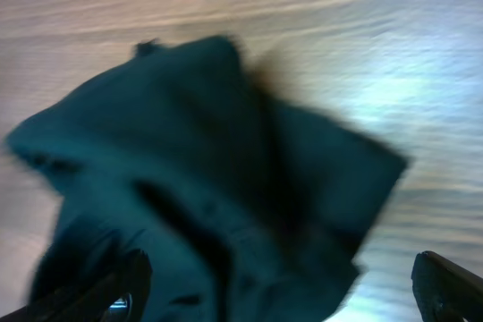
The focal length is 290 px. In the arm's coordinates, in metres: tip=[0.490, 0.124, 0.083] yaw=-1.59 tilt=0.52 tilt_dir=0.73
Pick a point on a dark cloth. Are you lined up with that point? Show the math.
Dark cloth: pixel (205, 175)
Going straight down, the gripper lands at: (331, 213)
Error right in the picture ~ -0.041 m
Error up in the picture ~ 0.027 m
Picture right, in the arm's axes = (cos(yaw), sin(yaw)) = (cos(-1.59), sin(-1.59)) = (-0.019, -1.000)
Picture up, in the arm's axes = (-sin(yaw), cos(yaw)) = (1.000, -0.019)
Move = error right * picture right + error up * picture up = -0.041 * (-0.019, -1.000) + 0.027 * (1.000, -0.019) = (0.028, 0.040) m
Goal = tip + move = (0.490, 0.124) + (0.028, 0.040) = (0.518, 0.164) m
Length of the move = sqrt(0.028**2 + 0.040**2) = 0.049 m
Lined up (within 0.02 m)? 0.049 >= 0.02, so no
